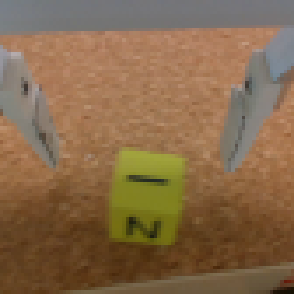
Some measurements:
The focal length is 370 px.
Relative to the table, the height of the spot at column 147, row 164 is 36 mm.
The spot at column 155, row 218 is 27 mm above the table.
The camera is 182 mm above the table.
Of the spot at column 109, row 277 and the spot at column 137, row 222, the spot at column 137, row 222 is higher.
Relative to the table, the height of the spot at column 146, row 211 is 32 mm.
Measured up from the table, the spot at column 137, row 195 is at 34 mm.
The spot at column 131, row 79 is 0 mm above the table.
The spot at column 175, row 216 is 32 mm above the table.
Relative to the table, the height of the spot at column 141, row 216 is 28 mm.
